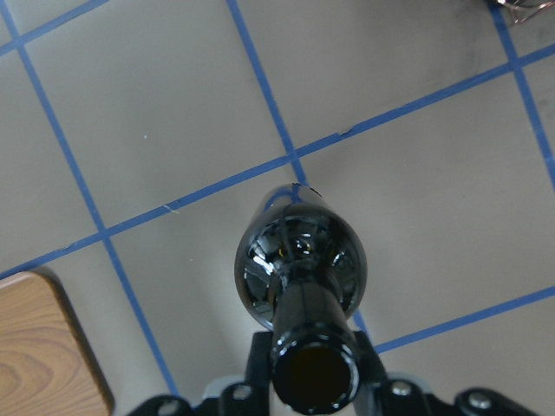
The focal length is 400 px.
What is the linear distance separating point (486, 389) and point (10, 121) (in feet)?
1.753

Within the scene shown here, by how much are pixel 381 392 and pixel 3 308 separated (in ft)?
1.768

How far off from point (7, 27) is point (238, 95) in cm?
27.8

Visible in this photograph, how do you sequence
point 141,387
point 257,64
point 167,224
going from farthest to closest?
point 141,387
point 167,224
point 257,64

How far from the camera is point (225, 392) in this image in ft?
0.362

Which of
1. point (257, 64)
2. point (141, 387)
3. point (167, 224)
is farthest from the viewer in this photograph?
point (141, 387)

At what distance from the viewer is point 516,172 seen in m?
0.417

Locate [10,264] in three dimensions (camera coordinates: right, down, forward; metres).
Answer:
(-0.327, 0.069, 0.489)

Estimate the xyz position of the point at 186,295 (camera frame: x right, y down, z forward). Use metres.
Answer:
(-0.108, 0.103, 0.471)

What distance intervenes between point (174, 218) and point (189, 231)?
0.022 metres

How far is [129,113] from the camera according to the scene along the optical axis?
450 mm

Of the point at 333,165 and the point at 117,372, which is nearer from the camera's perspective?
the point at 333,165

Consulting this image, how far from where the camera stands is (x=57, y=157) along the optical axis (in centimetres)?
46.6

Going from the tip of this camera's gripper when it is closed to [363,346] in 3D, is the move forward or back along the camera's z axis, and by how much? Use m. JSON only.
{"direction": "back", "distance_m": 0.023}

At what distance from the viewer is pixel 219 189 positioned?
451 millimetres

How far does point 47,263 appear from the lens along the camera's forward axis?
48.4 cm

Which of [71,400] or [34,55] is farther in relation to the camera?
[71,400]

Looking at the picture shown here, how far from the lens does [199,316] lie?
0.472 m

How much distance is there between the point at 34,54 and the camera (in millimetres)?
453

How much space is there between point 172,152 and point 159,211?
0.070 metres

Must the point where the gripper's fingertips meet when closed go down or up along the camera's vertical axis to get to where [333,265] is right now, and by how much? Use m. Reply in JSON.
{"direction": "up", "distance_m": 0.030}

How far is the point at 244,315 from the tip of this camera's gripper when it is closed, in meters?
0.318

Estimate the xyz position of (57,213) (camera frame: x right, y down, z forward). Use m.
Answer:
(-0.261, 0.007, 0.475)

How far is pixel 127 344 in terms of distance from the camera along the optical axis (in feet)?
1.596

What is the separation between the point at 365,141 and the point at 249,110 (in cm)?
12.9

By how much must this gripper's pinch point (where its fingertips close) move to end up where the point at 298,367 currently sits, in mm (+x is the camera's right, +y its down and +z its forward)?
(-6, -9, -37)
